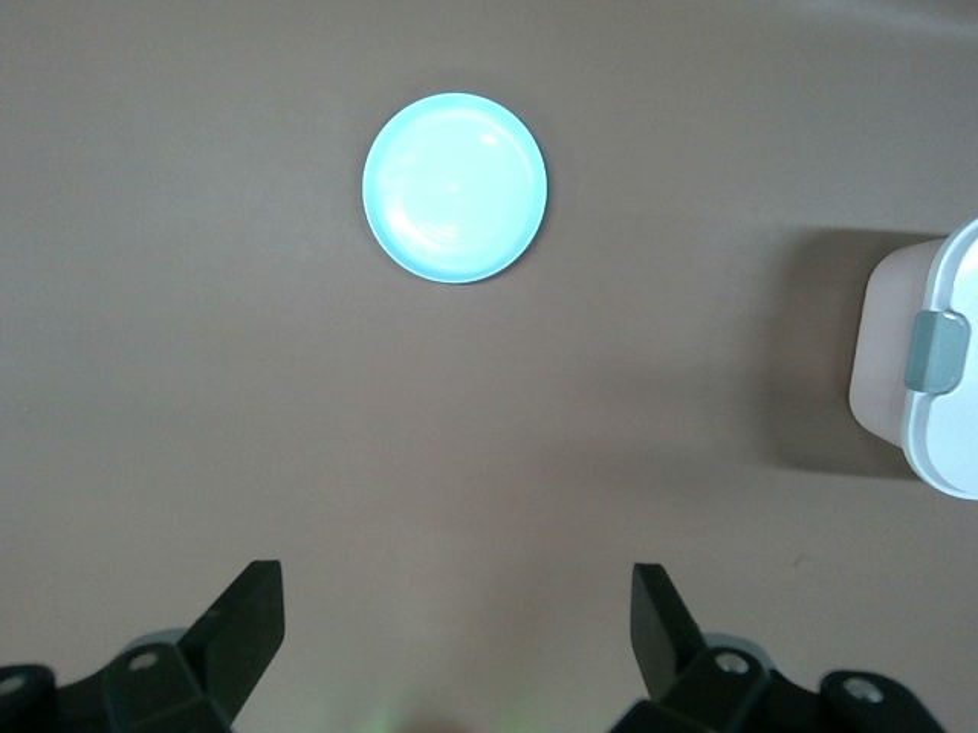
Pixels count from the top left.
To fit around the light blue plate at <453, 171>, the fingers should spread 18.6 cm.
The light blue plate at <453, 171> has a depth from the camera of 60.3 cm.
